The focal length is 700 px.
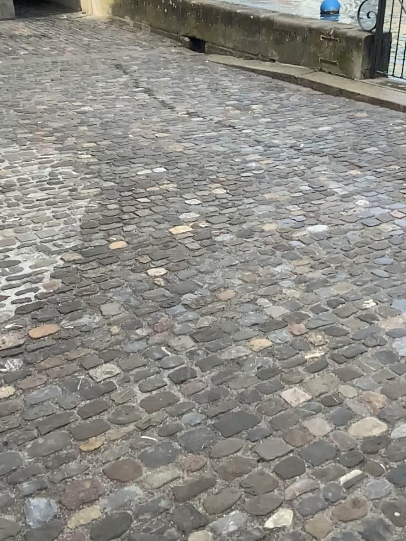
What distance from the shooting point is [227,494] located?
2067 mm

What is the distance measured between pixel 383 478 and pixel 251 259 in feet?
5.09

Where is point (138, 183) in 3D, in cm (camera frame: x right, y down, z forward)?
(-41, -55, 445)

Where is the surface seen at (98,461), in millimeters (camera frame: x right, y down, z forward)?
(-316, 581, 2202)

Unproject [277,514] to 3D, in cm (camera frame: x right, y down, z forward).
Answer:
(21, 68, 199)

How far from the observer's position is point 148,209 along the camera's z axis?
13.3 ft

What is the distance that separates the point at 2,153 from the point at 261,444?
3.38 meters

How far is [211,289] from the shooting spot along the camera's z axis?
3.19 meters

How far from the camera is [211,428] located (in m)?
2.33

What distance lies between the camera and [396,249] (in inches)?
141

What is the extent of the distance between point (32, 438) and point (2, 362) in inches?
18.8

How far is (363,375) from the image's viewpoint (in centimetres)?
258

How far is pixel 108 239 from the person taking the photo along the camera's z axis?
12.0ft

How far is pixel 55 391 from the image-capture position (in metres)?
2.52

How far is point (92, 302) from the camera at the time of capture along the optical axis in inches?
121
